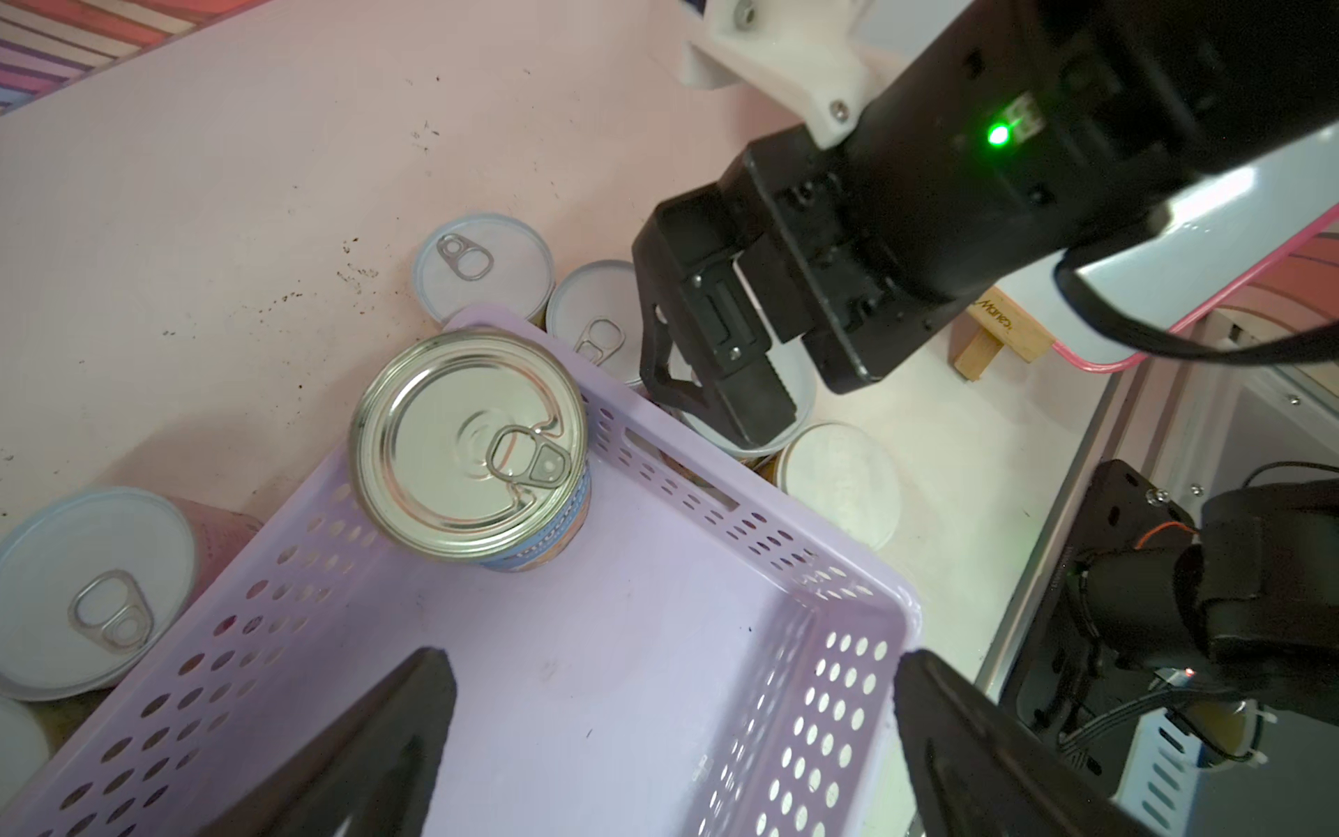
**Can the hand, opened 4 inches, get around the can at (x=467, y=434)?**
Yep

